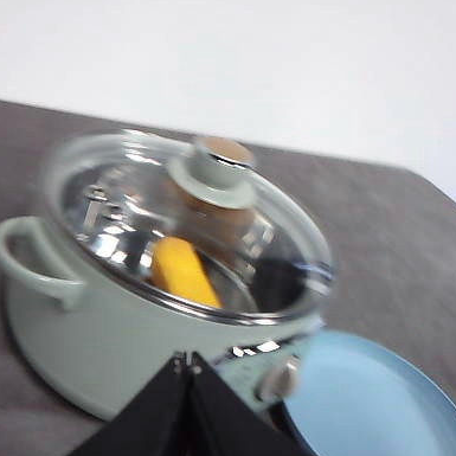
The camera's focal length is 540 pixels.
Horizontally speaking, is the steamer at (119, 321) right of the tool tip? no
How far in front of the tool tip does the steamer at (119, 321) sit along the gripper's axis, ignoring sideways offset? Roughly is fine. around 18 cm
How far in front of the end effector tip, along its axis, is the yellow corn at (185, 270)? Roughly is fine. around 31 cm
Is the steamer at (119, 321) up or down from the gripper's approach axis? down
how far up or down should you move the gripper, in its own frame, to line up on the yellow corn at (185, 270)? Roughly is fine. down by 10 cm
